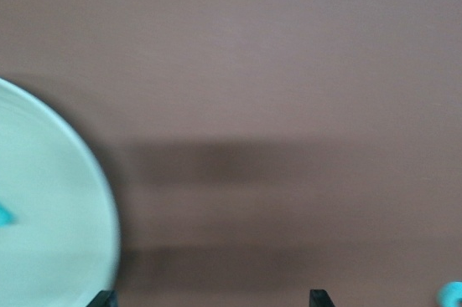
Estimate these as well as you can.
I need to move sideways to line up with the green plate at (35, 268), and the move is 12.7 cm to the left.
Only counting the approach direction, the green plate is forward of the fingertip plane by 5.7 cm.
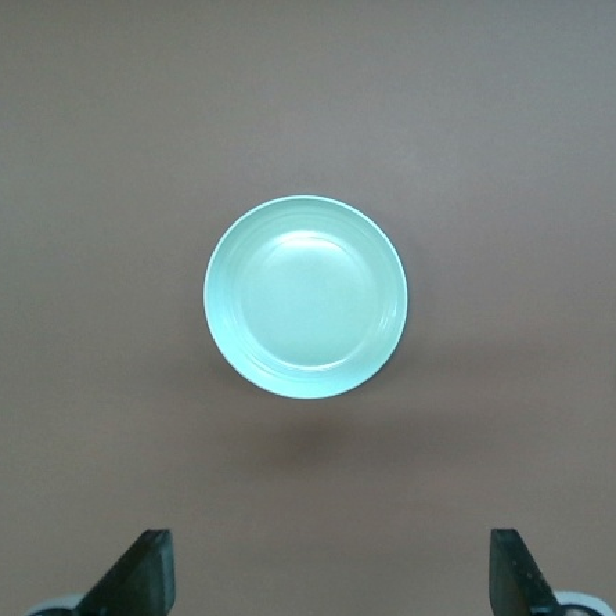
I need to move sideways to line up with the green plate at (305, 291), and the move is 5.2 cm to the left.
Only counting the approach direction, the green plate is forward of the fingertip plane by 38.4 cm.
